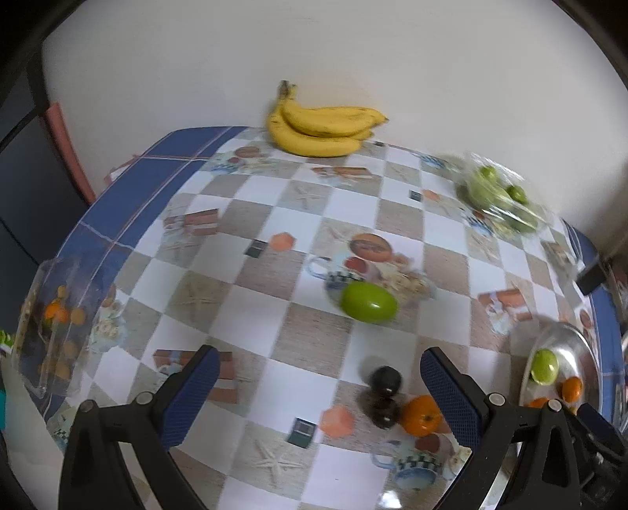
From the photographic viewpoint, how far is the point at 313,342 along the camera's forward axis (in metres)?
0.22

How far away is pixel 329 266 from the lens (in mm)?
266

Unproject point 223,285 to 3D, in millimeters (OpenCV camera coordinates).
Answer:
(-104, 10, 251)

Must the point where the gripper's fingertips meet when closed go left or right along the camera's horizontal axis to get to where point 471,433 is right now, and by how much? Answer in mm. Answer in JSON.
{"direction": "right", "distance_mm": 53}

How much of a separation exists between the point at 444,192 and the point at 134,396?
0.52m

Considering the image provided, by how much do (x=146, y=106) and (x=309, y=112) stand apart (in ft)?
1.73

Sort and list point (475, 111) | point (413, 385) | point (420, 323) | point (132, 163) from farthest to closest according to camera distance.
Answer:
point (132, 163)
point (475, 111)
point (420, 323)
point (413, 385)

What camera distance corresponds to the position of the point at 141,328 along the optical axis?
21.7cm

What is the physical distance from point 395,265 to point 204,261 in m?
0.23

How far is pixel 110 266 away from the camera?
0.26 m

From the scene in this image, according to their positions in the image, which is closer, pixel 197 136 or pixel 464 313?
pixel 464 313

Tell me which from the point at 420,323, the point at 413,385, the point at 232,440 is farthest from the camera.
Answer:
the point at 420,323

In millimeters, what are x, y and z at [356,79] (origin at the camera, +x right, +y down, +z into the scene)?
(71, -368, 336)

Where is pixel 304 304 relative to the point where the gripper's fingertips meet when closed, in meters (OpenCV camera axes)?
(-0.014, -0.007, 0.112)

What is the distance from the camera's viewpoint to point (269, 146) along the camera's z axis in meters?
0.41

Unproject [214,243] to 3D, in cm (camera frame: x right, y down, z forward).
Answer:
(-13.0, -4.2, 28.0)

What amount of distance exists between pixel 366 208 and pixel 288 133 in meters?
0.20

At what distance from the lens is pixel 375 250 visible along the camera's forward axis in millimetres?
279

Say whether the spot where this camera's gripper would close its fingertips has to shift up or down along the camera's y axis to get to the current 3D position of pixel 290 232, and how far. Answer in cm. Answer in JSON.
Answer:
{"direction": "up", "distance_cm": 8.9}

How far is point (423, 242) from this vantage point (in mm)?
287

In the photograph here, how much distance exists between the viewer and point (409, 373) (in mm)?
206

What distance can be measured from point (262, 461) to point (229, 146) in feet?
1.65

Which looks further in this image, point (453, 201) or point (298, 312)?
point (453, 201)

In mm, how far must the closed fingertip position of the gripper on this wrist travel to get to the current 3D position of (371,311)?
95

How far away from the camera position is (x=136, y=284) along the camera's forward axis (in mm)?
246

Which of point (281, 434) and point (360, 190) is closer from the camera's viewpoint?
point (281, 434)

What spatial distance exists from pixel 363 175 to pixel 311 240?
15.8 cm
